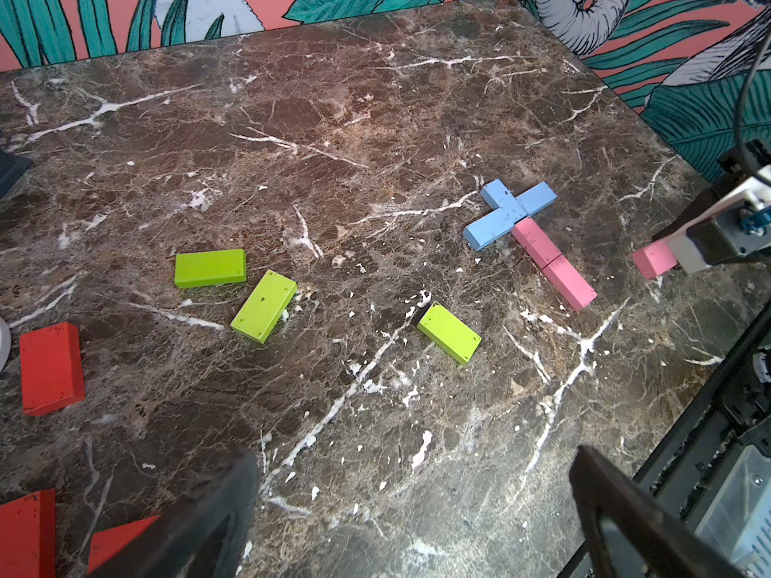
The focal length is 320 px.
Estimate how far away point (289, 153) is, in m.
0.400
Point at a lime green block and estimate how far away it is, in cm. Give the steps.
Position in the image: (255, 320)
Opposite edges: (249, 296), (280, 315)
Apparent size = sqrt((280 - 249)**2 + (315 - 296)**2) = 36 px
Physical size ~ 3.4 cm
Distance from the camera = focal length * physical size / apparent size = 320 * 3.4 / 36 = 30.2 cm
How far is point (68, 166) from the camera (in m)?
0.336
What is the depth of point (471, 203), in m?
0.426
